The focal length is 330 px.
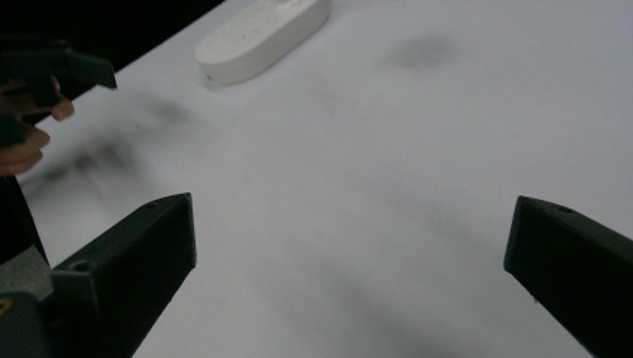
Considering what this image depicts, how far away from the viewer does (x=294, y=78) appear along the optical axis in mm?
332

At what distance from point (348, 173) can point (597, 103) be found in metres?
0.161

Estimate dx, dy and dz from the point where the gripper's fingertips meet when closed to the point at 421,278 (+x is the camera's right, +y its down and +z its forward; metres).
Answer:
(0.046, 0.045, 0.056)

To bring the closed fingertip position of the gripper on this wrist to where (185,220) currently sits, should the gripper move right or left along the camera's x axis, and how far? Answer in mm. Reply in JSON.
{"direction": "left", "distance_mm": 44}

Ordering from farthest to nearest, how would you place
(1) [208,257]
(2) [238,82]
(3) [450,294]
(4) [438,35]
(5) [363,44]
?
(2) [238,82]
(5) [363,44]
(4) [438,35]
(1) [208,257]
(3) [450,294]

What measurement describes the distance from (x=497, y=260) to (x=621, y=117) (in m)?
0.121

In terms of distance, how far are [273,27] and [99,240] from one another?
0.339m

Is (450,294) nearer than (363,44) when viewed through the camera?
Yes

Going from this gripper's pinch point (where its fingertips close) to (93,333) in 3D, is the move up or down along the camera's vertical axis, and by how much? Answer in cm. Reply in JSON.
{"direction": "down", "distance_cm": 2.1}

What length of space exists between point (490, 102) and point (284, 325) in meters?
0.202

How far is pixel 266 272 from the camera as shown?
0.652ft

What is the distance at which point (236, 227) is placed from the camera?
22.9 cm

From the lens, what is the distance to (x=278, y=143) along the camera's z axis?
0.273m

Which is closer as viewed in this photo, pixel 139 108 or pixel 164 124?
pixel 164 124

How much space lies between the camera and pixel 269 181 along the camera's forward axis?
24.8cm

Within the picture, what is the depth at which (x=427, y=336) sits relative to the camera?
15.1 cm

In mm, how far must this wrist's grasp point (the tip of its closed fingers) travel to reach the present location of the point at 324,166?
129

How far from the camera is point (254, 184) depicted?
251mm

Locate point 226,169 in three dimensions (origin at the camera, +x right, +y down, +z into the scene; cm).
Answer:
(-7.5, -0.8, 27.3)

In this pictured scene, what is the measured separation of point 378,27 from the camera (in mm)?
345

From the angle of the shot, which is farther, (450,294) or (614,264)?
(450,294)

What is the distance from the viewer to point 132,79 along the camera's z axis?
0.466 meters

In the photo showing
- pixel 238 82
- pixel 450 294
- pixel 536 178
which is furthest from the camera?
pixel 238 82

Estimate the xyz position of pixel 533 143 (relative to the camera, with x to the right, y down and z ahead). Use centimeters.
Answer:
(13.3, -2.1, 19.7)

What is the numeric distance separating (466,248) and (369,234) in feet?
0.173

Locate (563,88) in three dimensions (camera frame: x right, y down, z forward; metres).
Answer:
(0.167, -0.061, 0.217)

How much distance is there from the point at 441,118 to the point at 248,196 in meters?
0.153
